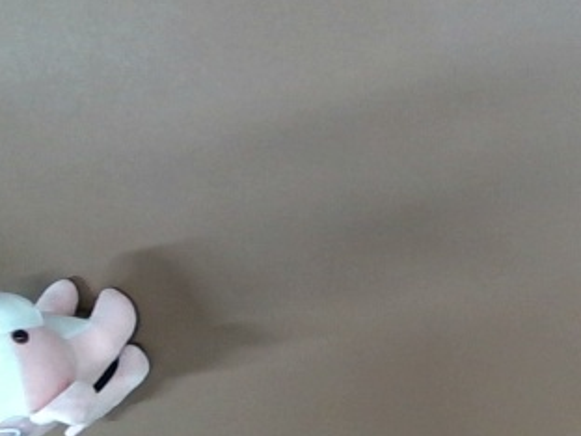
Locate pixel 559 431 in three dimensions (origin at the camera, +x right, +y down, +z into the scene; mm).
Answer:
(221, 176, 563)

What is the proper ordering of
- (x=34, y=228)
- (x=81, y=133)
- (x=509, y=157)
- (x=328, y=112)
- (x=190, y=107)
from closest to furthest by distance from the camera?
(x=509, y=157) < (x=328, y=112) < (x=190, y=107) < (x=81, y=133) < (x=34, y=228)

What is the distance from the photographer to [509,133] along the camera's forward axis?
506 millimetres

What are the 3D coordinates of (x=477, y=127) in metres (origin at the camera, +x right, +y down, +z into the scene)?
(0.136, -0.066, 0.513)

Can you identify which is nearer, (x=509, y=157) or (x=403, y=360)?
(x=509, y=157)

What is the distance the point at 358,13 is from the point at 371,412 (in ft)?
1.083

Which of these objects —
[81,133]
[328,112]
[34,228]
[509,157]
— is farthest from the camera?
[34,228]

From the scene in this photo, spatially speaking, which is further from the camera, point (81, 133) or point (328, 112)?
point (81, 133)

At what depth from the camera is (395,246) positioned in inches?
22.15

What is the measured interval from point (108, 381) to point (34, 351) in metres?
0.101

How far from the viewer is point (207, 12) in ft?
1.827

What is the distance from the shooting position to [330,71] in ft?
1.767

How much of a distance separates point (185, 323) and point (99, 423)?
0.503 feet

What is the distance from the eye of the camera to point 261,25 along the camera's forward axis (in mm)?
546

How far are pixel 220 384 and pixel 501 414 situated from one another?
0.249m

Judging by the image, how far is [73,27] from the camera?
59.8 centimetres

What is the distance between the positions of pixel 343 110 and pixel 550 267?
196 mm

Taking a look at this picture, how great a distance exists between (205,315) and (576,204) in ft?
1.068

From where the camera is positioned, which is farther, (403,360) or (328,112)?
(403,360)

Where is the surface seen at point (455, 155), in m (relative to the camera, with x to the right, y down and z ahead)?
(0.123, -0.046, 0.525)

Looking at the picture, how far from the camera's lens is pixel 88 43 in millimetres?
598

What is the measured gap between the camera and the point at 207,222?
61.2 cm

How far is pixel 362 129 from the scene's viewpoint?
54.3 cm
